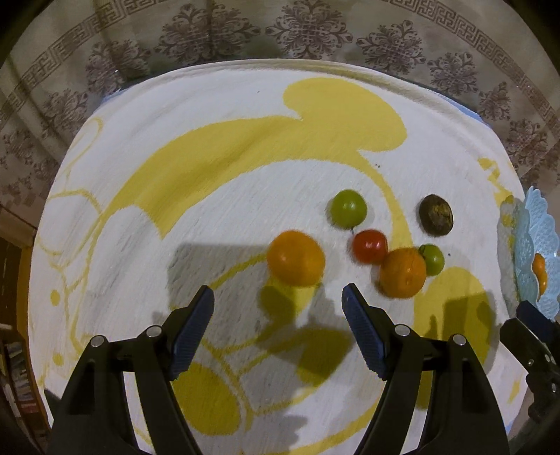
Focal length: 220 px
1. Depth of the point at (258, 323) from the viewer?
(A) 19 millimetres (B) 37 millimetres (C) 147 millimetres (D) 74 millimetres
C
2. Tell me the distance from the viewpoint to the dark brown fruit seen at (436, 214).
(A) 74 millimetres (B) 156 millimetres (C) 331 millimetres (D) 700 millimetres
B
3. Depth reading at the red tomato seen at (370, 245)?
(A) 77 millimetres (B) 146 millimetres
B
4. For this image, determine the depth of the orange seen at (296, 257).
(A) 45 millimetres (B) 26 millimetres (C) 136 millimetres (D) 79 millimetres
C
